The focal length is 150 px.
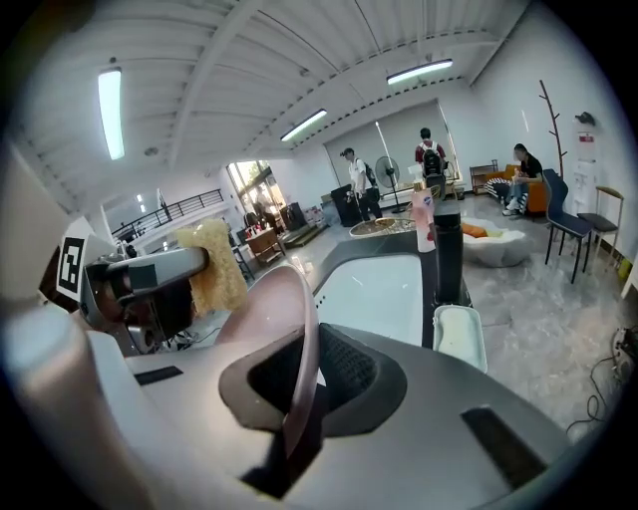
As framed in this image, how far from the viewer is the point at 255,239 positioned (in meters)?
3.183

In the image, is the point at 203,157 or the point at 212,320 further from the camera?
the point at 203,157

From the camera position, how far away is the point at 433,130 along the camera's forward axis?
2640 mm

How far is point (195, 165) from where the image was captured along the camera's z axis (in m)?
2.418

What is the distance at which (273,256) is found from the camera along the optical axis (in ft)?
11.728

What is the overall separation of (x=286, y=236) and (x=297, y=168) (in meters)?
2.431

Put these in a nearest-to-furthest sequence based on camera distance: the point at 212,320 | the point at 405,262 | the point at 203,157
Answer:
the point at 405,262 → the point at 212,320 → the point at 203,157

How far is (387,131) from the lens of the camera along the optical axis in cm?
327.5

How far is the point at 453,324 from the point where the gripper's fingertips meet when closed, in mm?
231

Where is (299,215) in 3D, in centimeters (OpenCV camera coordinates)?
(-67.2, -125.0, 508.5)

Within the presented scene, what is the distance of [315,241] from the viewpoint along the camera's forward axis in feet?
12.624

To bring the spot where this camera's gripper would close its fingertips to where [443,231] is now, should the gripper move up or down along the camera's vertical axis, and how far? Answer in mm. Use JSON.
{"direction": "up", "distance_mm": 84}

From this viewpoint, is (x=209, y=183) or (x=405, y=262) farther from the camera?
(x=209, y=183)

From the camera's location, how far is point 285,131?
10.236 ft

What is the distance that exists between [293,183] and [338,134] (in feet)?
7.411

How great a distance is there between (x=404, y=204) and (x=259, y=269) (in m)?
4.069

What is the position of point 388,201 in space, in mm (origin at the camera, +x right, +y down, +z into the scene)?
(1938, -1408, 3897)

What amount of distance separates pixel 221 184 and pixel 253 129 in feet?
12.683

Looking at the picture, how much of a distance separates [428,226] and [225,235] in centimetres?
48.3

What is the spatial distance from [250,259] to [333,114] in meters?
4.339

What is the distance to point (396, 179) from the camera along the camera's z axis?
134.34 inches

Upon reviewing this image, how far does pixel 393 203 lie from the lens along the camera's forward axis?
12.608 ft

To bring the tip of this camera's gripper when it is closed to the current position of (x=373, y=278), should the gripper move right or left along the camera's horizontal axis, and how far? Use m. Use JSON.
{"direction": "right", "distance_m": 0.176}

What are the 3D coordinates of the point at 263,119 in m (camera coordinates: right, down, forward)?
(-1.100, -2.644, 2.318)

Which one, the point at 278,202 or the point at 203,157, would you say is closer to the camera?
the point at 203,157

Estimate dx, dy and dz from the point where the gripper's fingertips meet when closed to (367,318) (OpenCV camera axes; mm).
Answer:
(119, 102, 219)

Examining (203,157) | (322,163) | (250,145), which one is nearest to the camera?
(203,157)
